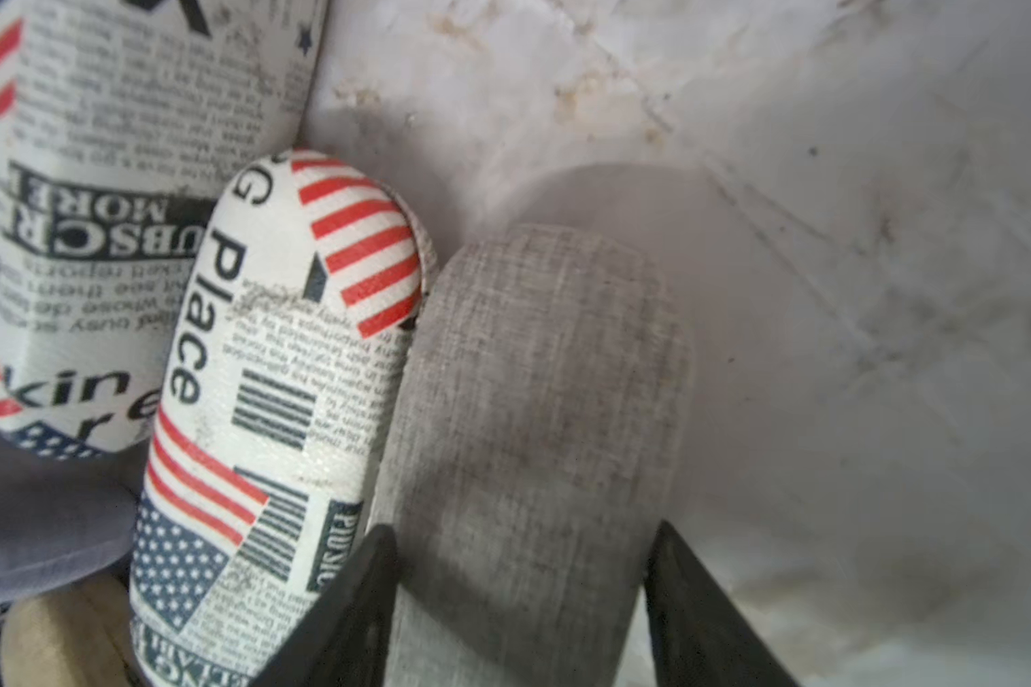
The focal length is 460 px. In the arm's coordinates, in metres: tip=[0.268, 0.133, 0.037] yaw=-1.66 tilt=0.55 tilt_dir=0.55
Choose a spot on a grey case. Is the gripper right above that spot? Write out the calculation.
Grey case: pixel (536, 391)
Where the gripper would land: (524, 548)
Gap right in the picture ≈ 0.004 m
Gap up in the picture ≈ 0.032 m
Picture right, in the arm's axes = (cos(yaw), sin(yaw)) = (cos(-1.66), sin(-1.66)) = (-0.089, -0.996)
Picture up, in the arm's axes = (-sin(yaw), cos(yaw)) = (0.996, -0.089)
Move = gap right × picture right + gap up × picture up = 0.004 × (-0.089, -0.996) + 0.032 × (0.996, -0.089) = (0.032, -0.007) m
Target = tip + move = (0.268, 0.133) + (0.032, -0.007) = (0.300, 0.126) m
Distance to move = √(0.032² + (-0.007)²) = 0.033 m
Lined up (within 0.02 m)? 0.033 ≥ 0.02, so no
